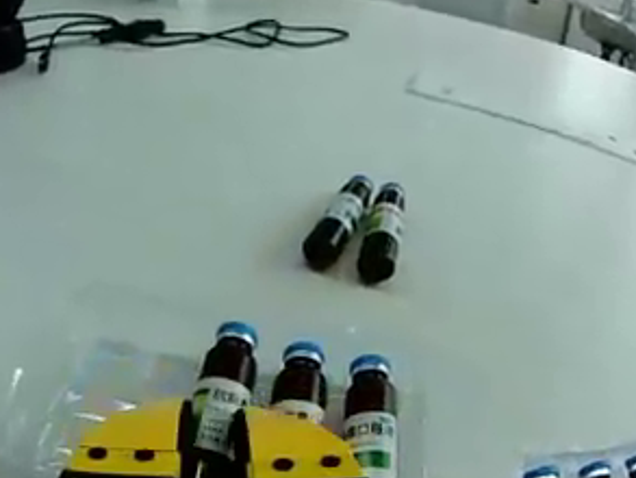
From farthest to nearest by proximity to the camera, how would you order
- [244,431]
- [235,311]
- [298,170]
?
1. [298,170]
2. [235,311]
3. [244,431]

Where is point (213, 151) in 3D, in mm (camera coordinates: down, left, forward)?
(-60, 70, 303)

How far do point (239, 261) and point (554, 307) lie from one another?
6.57 inches

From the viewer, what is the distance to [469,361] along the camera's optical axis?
0.189 m

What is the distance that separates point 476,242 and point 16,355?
241mm

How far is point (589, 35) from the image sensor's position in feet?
6.542

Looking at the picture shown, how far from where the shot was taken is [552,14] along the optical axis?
2.360 meters

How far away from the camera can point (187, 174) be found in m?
0.274

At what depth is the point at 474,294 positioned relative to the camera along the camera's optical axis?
223 mm

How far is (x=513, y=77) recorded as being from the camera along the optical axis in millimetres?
563

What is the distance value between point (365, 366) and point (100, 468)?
0.097 metres

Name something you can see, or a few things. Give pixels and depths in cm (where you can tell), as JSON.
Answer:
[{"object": "white table", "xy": [168, 172], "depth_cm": 27.3}, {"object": "clear plastic box", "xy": [59, 403]}, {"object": "flat clear strip", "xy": [532, 118]}]

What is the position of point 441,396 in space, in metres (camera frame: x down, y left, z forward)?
(0.063, -0.051, 0.173)

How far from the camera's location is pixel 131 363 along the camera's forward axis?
0.535ft

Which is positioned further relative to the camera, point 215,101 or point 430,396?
point 215,101

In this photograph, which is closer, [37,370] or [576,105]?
[37,370]

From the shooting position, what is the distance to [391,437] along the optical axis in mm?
134

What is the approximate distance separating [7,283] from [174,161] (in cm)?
13.9
